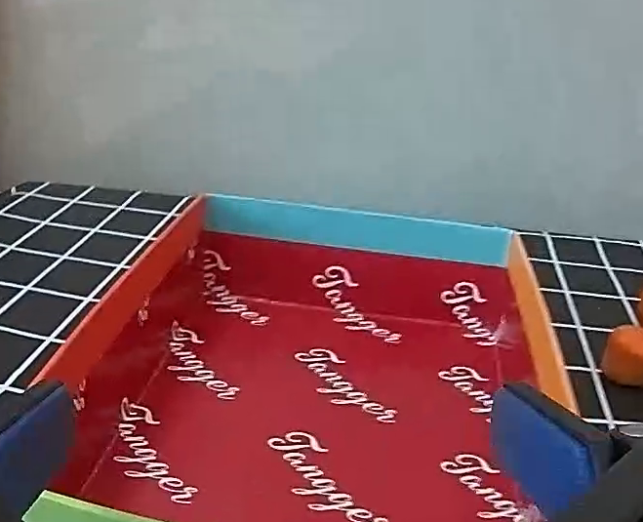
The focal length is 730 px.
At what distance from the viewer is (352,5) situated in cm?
52.5

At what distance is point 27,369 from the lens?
316mm

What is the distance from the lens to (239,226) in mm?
382

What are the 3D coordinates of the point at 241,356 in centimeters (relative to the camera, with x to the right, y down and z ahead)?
(-3.7, 4.5, 34.1)

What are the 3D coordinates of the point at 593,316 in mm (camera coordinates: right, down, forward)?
(160, 34, 410)

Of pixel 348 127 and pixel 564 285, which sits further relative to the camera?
pixel 348 127

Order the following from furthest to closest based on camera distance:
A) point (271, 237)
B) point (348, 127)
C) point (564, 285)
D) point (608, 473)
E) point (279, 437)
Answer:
point (348, 127) → point (564, 285) → point (271, 237) → point (279, 437) → point (608, 473)

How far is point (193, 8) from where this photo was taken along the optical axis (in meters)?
0.539

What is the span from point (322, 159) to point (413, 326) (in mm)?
227

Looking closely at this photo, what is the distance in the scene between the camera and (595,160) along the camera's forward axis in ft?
1.789

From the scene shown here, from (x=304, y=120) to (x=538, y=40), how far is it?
0.629 feet

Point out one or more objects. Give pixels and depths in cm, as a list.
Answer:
- shallow cardboard box (140, 294): 29.8 cm

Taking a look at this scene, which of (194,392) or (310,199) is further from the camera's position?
(310,199)

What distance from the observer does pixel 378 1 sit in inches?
20.57

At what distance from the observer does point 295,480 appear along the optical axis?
0.264 meters

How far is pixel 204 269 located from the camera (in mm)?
390

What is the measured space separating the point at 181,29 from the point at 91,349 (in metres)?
0.367

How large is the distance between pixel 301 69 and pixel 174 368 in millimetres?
300
